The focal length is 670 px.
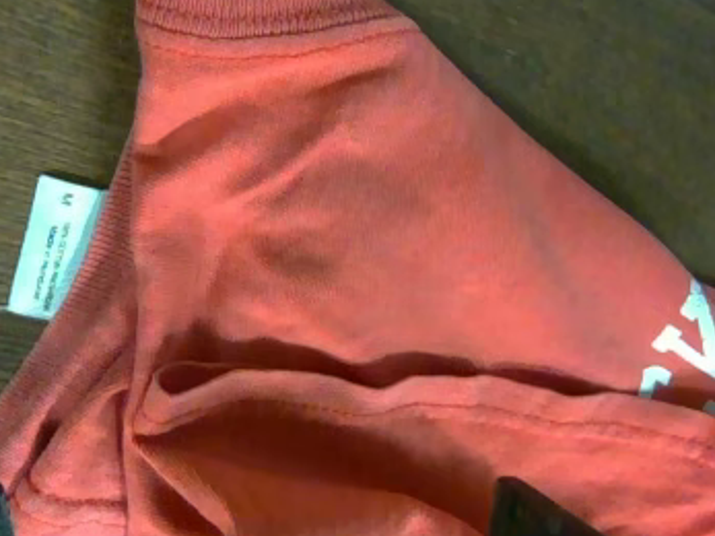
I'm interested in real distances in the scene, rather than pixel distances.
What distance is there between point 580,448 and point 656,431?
0.075ft

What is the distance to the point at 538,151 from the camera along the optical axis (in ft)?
0.585

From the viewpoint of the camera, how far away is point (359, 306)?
0.543 ft

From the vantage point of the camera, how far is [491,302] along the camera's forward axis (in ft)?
0.593

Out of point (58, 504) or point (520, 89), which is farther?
point (520, 89)

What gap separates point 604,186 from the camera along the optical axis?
0.682ft

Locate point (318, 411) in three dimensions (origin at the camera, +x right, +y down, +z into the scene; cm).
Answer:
(-1.0, 3.6, 16.9)

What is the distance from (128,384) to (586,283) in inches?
4.83

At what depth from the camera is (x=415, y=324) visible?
17.4 centimetres

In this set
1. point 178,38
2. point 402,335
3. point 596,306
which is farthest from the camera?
point 596,306

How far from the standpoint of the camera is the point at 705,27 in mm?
207

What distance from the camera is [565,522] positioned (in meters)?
0.081

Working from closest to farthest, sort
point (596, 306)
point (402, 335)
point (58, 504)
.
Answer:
1. point (58, 504)
2. point (402, 335)
3. point (596, 306)

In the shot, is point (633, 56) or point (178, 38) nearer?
point (178, 38)

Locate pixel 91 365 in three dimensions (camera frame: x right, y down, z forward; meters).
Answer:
(-0.061, 0.022, 0.146)

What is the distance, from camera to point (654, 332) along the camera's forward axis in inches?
8.05

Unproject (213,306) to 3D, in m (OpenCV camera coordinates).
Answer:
(-0.033, 0.009, 0.151)

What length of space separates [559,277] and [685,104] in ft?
0.230

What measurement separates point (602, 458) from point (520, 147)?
0.322ft

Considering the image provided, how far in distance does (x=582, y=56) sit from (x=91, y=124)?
13.2cm

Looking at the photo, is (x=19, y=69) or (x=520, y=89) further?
(x=520, y=89)

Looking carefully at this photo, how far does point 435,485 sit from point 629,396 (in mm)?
63

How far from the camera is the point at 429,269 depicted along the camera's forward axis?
0.557 ft
